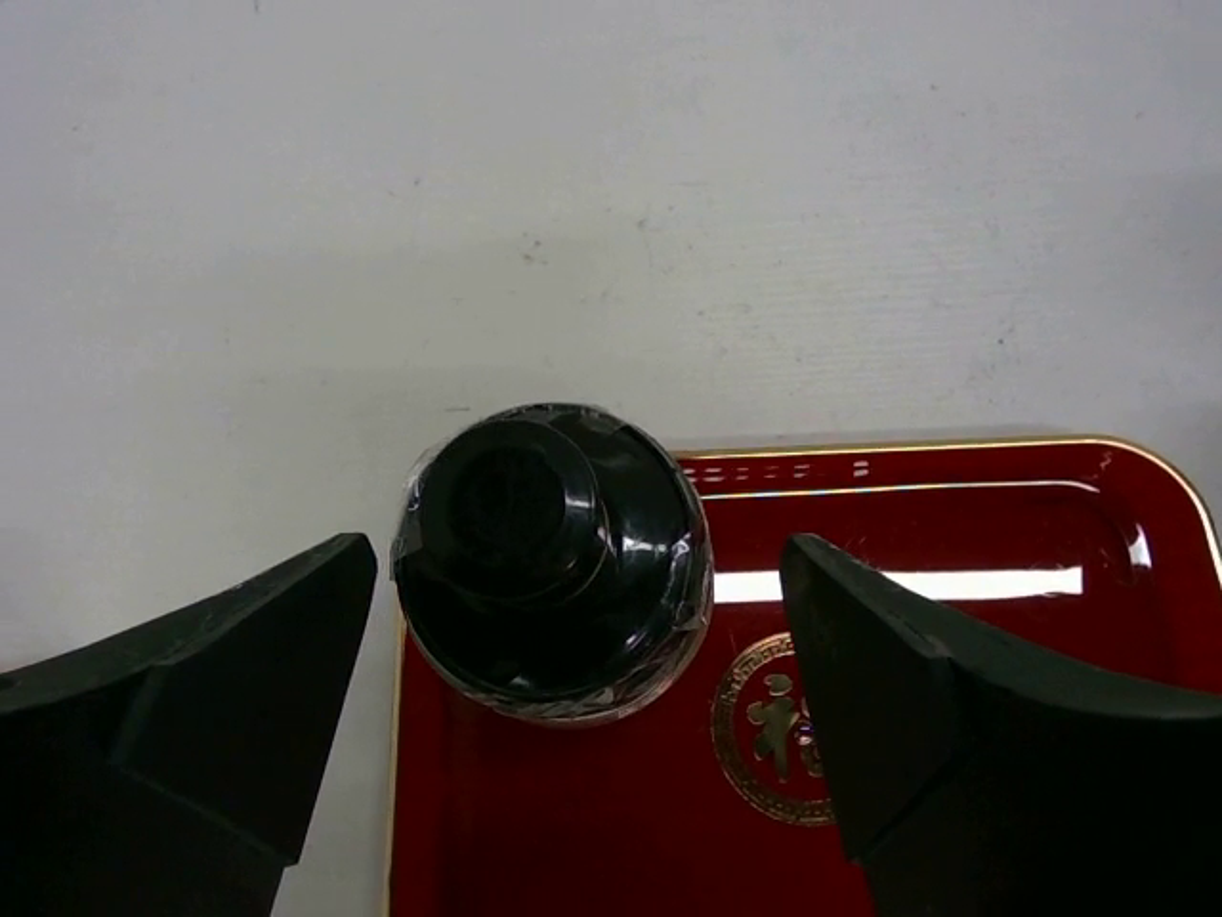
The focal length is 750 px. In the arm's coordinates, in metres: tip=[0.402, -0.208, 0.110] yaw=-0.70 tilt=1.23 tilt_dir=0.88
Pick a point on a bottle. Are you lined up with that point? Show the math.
Bottle: at (554, 554)
Where the gripper would land if lowered straight down: (573, 552)
Error right in the image ~ 0.001 m
Error up in the image ~ -0.012 m
Image right, in the arm's axes = (cos(yaw), sin(yaw)) = (cos(-0.70), sin(-0.70)) = (0.765, -0.644)
Image up, in the arm's axes = (-sin(yaw), cos(yaw)) = (0.644, 0.765)
Move = error right * image right + error up * image up = 0.001 * (0.765, -0.644) + (-0.012) * (0.644, 0.765) = (-0.007, -0.010) m
New position = tip + move = (0.402, -0.208) + (-0.007, -0.010) = (0.395, -0.218) m
Length of the move = sqrt((-0.007)**2 + (-0.010)**2) = 0.012 m
Lined up (within 0.02 m)? 0.012 < 0.02, so yes
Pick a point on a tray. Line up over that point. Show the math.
Tray: at (690, 807)
Where the gripper would land if lowered straight down: (573, 552)
Error right in the image ~ 0.029 m
Error up in the image ~ -0.054 m
Image right, in the arm's axes = (cos(yaw), sin(yaw)) = (cos(-0.70), sin(-0.70)) = (0.765, -0.644)
Image up, in the arm's axes = (-sin(yaw), cos(yaw)) = (0.644, 0.765)
Move = error right * image right + error up * image up = 0.029 * (0.765, -0.644) + (-0.054) * (0.644, 0.765) = (-0.013, -0.060) m
New position = tip + move = (0.402, -0.208) + (-0.013, -0.060) = (0.389, -0.268) m
Length of the move = sqrt((-0.013)**2 + (-0.060)**2) = 0.061 m
Lined up already (within 0.02 m)? 0.061 >= 0.02, so no
